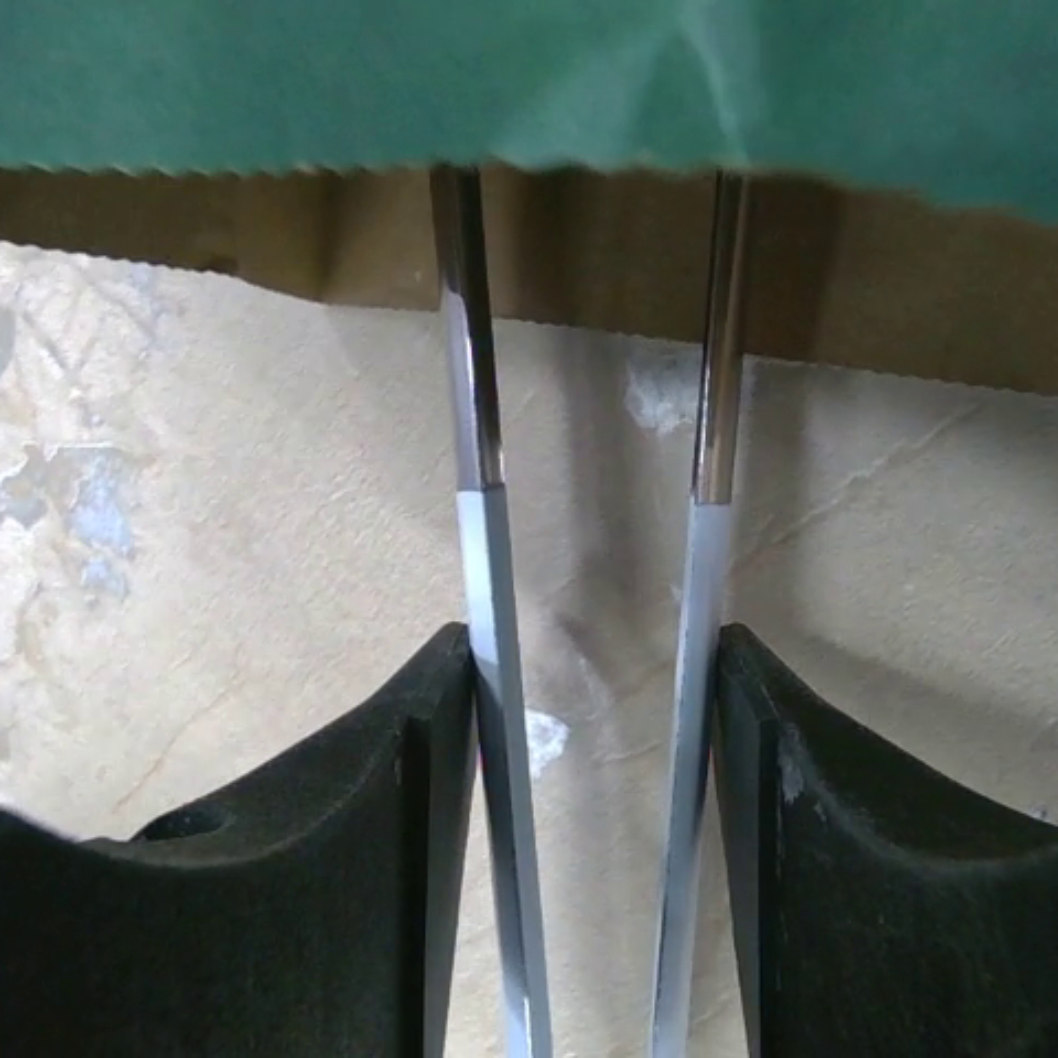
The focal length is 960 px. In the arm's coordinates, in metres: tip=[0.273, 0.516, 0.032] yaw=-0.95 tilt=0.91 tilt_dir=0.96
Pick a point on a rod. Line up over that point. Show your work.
Rod: pixel (521, 1008)
Going straight down, the gripper lands at: (631, 629)
Error right in the image: about -0.013 m
Error up in the image: about -0.062 m
Image right, in the arm's axes = (cos(yaw), sin(yaw)) = (cos(-0.95), sin(-0.95)) = (0.582, -0.813)
Image up, in the arm's axes = (-sin(yaw), cos(yaw)) = (0.813, 0.582)
Move = error right * image right + error up * image up = -0.013 * (0.582, -0.813) + (-0.062) * (0.813, 0.582) = (-0.058, -0.026) m
Goal = tip + move = (0.273, 0.516) + (-0.058, -0.026) = (0.215, 0.490) m
Distance to move = sqrt((-0.058)^2 + (-0.026)^2) = 0.064 m
Lined up before the move (within 0.02 m)? 0.064 >= 0.02, so no
